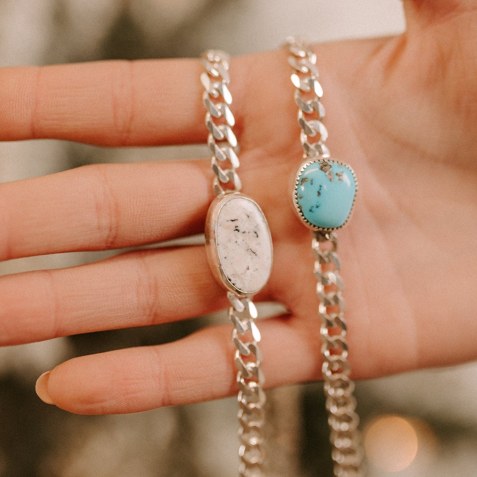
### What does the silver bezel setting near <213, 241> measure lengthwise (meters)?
0.020

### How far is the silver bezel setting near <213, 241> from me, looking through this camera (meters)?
0.138

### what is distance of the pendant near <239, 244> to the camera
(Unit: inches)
5.5

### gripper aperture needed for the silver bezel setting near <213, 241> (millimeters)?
13

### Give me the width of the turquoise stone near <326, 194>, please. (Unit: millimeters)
13

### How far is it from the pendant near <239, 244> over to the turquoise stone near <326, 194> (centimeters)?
2.1

